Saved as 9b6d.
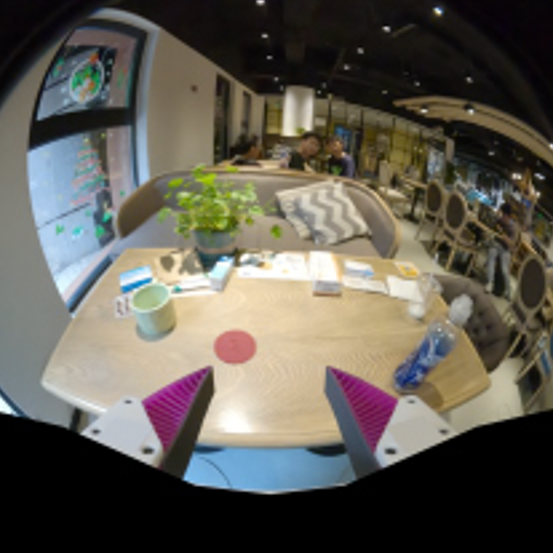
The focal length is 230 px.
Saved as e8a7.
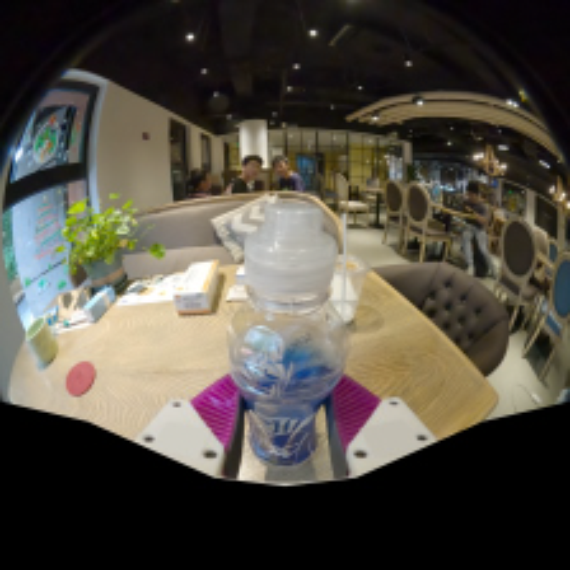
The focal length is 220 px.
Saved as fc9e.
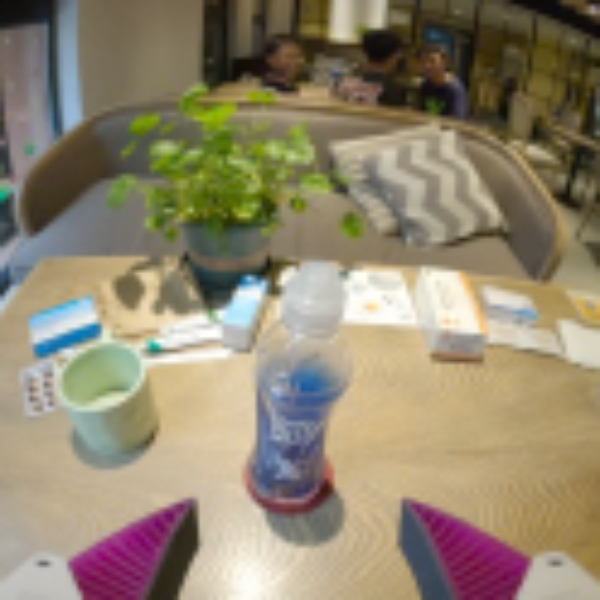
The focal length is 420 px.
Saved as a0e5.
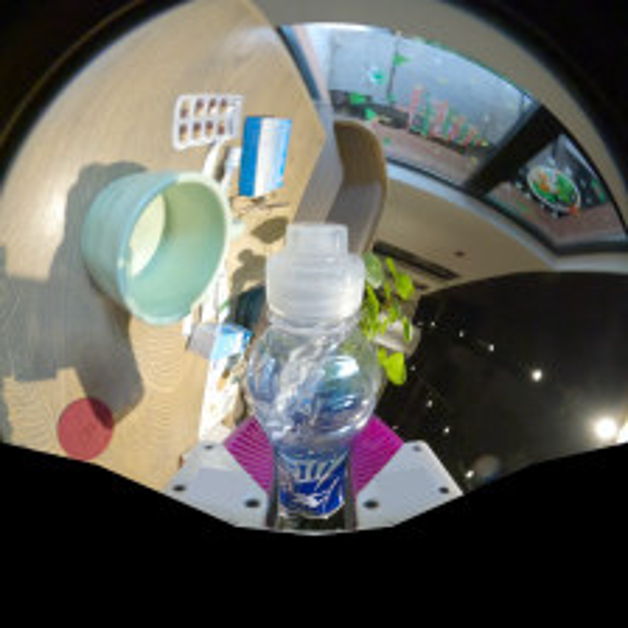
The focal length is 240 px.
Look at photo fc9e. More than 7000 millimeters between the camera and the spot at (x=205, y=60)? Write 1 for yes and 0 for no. 0
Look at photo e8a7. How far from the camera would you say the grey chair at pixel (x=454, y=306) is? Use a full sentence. The estimated depth of the grey chair at pixel (x=454, y=306) from the camera is 625 millimeters.
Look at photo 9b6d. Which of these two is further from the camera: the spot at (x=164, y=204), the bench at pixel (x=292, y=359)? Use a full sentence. Checking the spot at (x=164, y=204) against the bench at pixel (x=292, y=359), the farther from the camera turns out to be the spot at (x=164, y=204).
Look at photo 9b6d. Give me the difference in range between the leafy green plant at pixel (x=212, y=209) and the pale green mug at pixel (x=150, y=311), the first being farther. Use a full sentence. The camera's distance to the leafy green plant at pixel (x=212, y=209) is greater than its distance to the pale green mug at pixel (x=150, y=311) by 178 millimeters.
